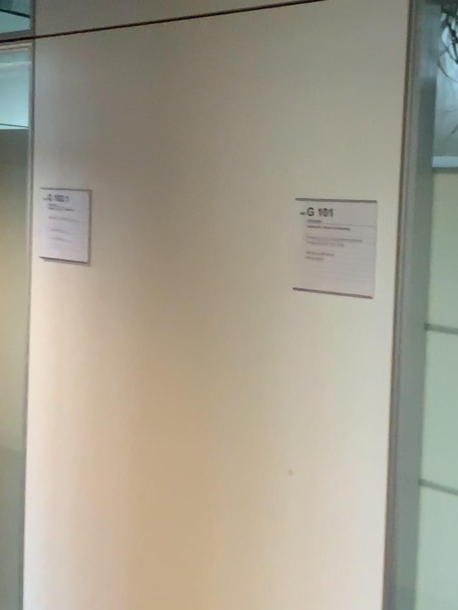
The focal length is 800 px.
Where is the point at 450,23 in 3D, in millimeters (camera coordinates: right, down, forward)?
(529, -673, 1851)

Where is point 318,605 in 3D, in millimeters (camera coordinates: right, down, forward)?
(206, 688, 1910)

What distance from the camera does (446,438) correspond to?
5.85 feet

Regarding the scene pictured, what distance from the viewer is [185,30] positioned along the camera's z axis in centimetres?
201

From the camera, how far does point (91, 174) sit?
2.28 metres

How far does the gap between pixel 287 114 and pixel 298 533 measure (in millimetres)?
978

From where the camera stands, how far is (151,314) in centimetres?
217

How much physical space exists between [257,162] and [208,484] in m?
0.82

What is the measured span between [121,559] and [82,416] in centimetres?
41

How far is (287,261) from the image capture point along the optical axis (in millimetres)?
1869

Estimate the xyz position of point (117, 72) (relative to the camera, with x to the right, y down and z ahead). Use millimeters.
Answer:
(-308, -638, 2175)

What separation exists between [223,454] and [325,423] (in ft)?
1.06

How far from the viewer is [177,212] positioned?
2.08 meters

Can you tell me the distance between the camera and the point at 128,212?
86.3 inches

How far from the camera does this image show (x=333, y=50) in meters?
1.74

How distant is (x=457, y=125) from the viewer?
187cm

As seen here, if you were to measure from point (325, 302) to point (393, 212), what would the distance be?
0.87 ft
